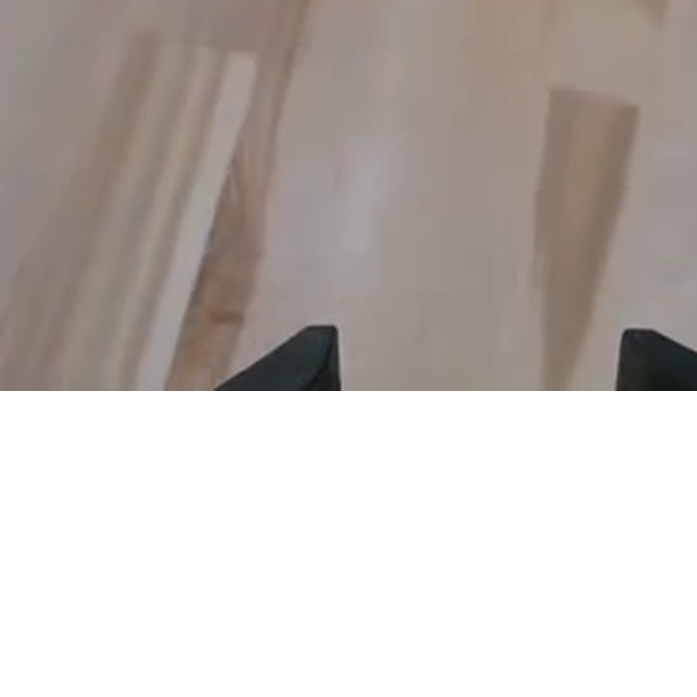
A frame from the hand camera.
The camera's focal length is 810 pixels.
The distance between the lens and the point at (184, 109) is 25 cm.
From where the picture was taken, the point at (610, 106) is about 28 cm away.
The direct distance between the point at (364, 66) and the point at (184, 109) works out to 6 cm.
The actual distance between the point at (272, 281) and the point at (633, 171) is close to 13 cm.
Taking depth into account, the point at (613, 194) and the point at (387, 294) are 9 cm apart.
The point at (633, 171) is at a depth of 27 cm.
